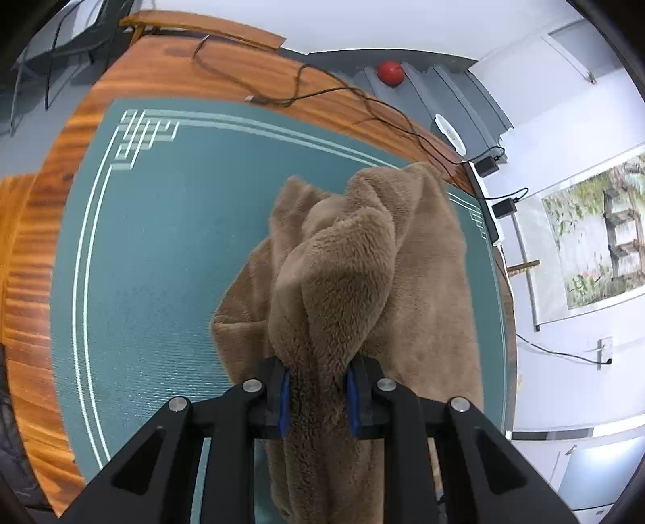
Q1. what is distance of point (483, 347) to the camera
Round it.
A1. about 37 cm

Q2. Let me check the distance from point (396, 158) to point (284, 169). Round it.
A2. about 22 cm

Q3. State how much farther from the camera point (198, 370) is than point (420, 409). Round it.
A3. about 10 cm

